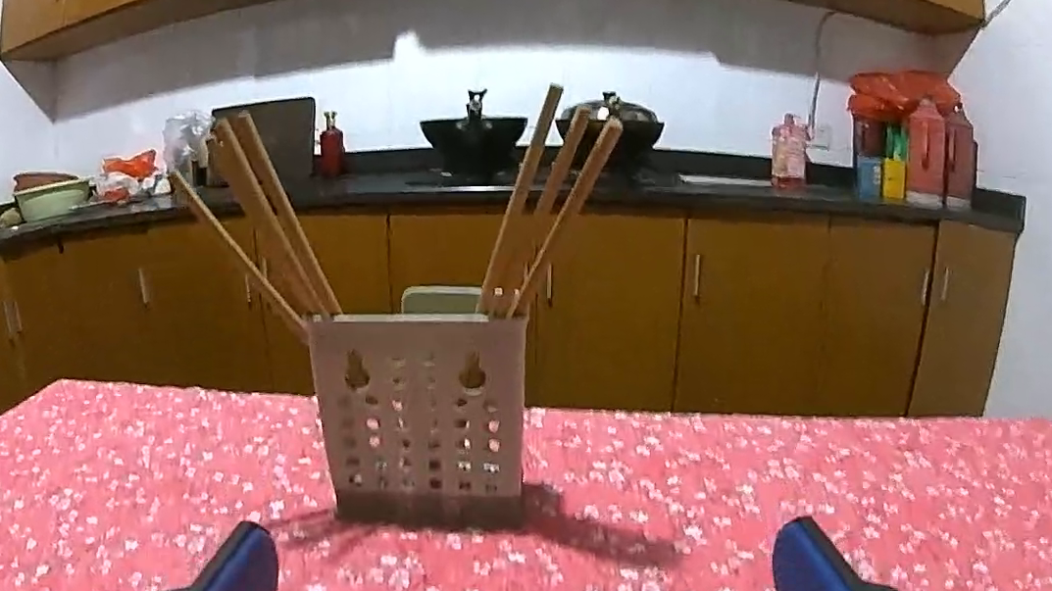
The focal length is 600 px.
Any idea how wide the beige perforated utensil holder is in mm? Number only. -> 126
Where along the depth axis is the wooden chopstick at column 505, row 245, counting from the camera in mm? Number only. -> 315
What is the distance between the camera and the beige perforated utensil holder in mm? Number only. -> 353
